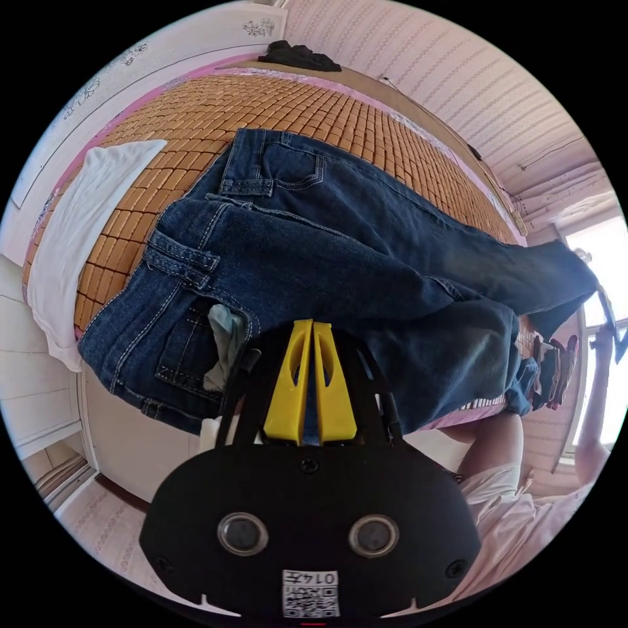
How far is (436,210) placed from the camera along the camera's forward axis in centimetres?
29.8

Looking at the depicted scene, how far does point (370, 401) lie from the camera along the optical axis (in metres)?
0.071

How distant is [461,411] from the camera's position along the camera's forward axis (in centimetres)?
26.6

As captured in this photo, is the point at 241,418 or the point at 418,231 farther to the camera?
the point at 418,231

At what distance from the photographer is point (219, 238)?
4.84 inches

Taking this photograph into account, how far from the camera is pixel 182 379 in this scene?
117mm

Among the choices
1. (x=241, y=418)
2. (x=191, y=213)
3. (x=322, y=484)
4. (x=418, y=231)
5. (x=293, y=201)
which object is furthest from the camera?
(x=418, y=231)

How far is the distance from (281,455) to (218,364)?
0.104 meters

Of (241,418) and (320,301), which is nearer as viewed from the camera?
(241,418)

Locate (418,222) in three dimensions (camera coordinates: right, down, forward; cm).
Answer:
(18.2, -17.5, 27.1)

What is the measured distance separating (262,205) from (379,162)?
27.5cm

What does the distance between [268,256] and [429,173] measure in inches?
20.79

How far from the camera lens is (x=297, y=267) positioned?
0.465ft

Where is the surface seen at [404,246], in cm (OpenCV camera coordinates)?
(13.3, -11.2, 24.7)

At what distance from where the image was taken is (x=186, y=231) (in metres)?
0.109

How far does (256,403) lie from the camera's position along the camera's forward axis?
0.069 metres

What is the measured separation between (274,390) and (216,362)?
0.271ft

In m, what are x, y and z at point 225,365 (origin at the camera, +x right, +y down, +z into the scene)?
(-0.069, 0.034, 0.128)

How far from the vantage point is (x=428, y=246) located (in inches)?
10.71

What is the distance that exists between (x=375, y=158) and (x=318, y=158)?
0.153m

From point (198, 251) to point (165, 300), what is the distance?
4.5cm

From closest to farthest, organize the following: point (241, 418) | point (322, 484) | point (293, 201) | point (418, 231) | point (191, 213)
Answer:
point (322, 484)
point (241, 418)
point (191, 213)
point (293, 201)
point (418, 231)
